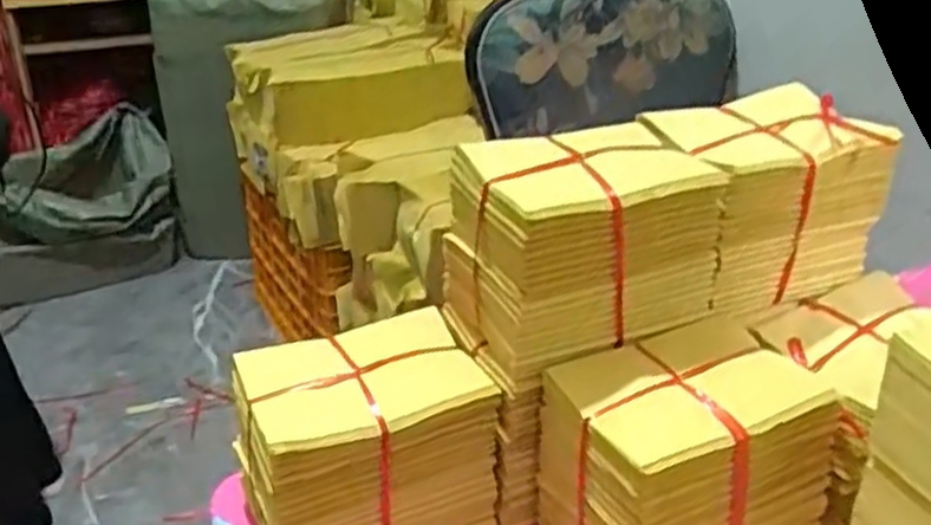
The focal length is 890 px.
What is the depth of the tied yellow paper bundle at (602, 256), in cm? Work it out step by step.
Edge pixels: (446, 256), (717, 256)
True size ≈ 19.5 cm
Apparent size = 717 - 446 = 271 px
Distance = focal length × true size / apparent size = 890 × 19.5 / 271 = 64.0 cm
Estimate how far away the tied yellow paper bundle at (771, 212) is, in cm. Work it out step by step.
Edge pixels: (638, 117), (862, 271)
True size ≈ 21.3 cm
Apparent size = √((862 - 638)² + (271 - 117)²) = 272 px
Distance = focal length × true size / apparent size = 890 × 21.3 / 272 = 69.7 cm
